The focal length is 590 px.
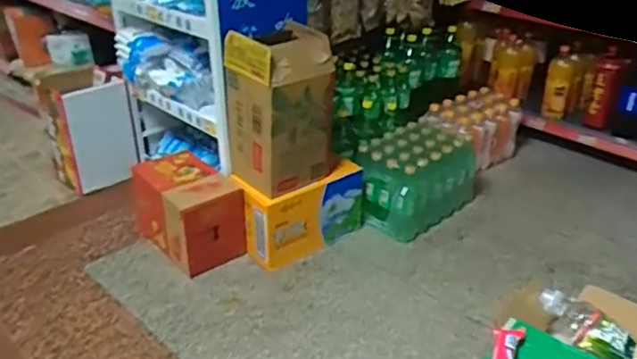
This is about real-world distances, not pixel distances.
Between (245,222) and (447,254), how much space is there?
0.582 meters

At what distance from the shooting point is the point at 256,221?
1.626 meters

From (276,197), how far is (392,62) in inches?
33.23

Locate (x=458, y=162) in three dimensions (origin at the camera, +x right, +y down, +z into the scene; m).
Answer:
(0.418, -0.049, 1.773)

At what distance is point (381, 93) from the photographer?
79.85 inches

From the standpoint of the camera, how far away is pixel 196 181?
65.73 inches

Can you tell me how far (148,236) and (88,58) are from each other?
49.76 inches

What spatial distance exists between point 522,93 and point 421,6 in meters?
0.576

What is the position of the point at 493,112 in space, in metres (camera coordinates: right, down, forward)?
(0.609, -0.234, 2.058)

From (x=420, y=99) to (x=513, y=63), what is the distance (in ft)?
1.516

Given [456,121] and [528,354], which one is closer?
[528,354]

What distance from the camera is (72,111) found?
1938 mm

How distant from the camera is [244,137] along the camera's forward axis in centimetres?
158.6

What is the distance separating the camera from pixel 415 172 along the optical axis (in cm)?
166.2

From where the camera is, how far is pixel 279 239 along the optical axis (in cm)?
159.4

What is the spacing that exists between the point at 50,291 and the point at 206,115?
662 millimetres

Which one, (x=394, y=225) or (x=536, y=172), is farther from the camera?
(x=536, y=172)

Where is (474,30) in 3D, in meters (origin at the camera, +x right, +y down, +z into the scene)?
(0.634, -0.605, 2.411)

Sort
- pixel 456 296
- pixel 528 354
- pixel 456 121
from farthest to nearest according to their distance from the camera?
pixel 456 121 > pixel 456 296 > pixel 528 354

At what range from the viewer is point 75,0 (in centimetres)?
249.4

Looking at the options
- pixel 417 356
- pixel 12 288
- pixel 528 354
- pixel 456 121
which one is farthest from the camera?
pixel 456 121

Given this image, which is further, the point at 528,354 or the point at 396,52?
the point at 396,52

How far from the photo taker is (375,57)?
2.158 metres
